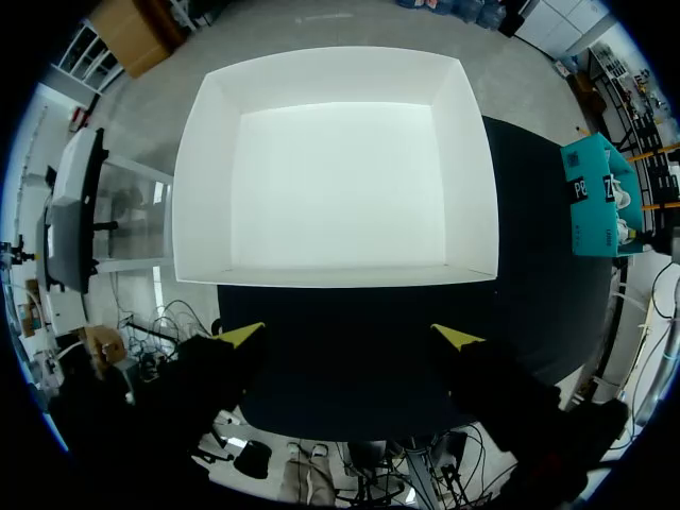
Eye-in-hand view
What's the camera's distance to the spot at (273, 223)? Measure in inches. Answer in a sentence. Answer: The estimated depth of the spot at (273, 223) from the camera is 13.8 in.
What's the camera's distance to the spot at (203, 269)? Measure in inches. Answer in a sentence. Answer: The estimated depth of the spot at (203, 269) from the camera is 10.6 in.
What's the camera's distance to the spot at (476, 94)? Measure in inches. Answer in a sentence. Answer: The estimated depth of the spot at (476, 94) from the camera is 39.1 in.
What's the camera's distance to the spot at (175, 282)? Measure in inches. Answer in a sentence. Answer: The estimated depth of the spot at (175, 282) from the camera is 44.9 in.
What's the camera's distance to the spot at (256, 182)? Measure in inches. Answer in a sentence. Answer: The estimated depth of the spot at (256, 182) from the camera is 13.7 in.
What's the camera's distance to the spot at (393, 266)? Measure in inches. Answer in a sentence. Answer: The estimated depth of the spot at (393, 266) from the camera is 13.8 in.
